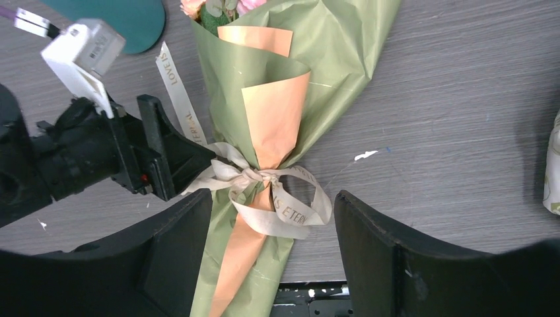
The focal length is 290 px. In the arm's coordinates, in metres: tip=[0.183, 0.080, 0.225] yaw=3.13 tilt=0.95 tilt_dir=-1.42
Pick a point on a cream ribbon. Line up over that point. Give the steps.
Cream ribbon: at (218, 177)
Where the gripper would land: (312, 185)
Gap right in the picture ~ -0.093 m
Gap up in the picture ~ 0.010 m
Picture right, in the arm's axes = (cos(yaw), sin(yaw)) = (cos(3.13), sin(3.13)) = (-1.000, 0.012)
Picture up, in the arm's axes = (-sin(yaw), cos(yaw)) = (-0.012, -1.000)
Move = gap right * picture right + gap up * picture up = -0.093 * (-1.000, 0.012) + 0.010 * (-0.012, -1.000) = (0.093, -0.011) m
New position = tip + move = (0.183, 0.080) + (0.093, -0.011) = (0.276, 0.069) m
Distance to move = sqrt(0.093**2 + (-0.011)**2) = 0.094 m
Lined up before the move (within 0.02 m)? 0.094 >= 0.02, so no
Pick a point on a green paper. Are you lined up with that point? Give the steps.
Green paper: at (341, 28)
Where the gripper would land: (312, 185)
Gap right in the picture ~ 0.038 m
Gap up in the picture ~ 0.155 m
Picture right, in the arm's axes = (cos(yaw), sin(yaw)) = (cos(3.13), sin(3.13)) = (-1.000, 0.012)
Picture up, in the arm's axes = (-sin(yaw), cos(yaw)) = (-0.012, -1.000)
Move = gap right * picture right + gap up * picture up = 0.038 * (-1.000, 0.012) + 0.155 * (-0.012, -1.000) = (-0.040, -0.155) m
New position = tip + move = (0.183, 0.080) + (-0.040, -0.155) = (0.143, -0.075) m
Distance to move = sqrt((-0.040)**2 + (-0.155)**2) = 0.160 m
Lined up (within 0.02 m)? 0.160 >= 0.02, so no
